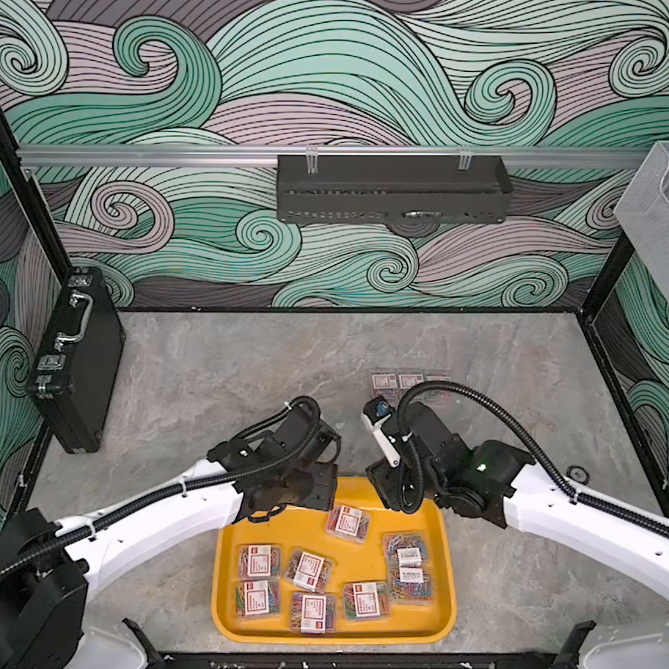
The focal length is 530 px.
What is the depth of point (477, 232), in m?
1.127
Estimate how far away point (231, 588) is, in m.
0.825
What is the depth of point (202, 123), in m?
0.948
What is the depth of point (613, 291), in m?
1.187
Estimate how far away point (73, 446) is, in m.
0.959
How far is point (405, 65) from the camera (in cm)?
86.7
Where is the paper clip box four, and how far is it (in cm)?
(257, 563), 84.0 cm
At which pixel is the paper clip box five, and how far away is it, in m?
(306, 570), 0.830 m
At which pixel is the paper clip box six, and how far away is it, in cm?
(253, 597), 80.7 cm
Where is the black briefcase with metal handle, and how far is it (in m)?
(72, 380), 0.866 m
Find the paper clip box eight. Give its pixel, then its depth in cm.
(367, 600), 80.4 cm
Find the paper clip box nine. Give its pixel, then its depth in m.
(402, 549), 0.855 m
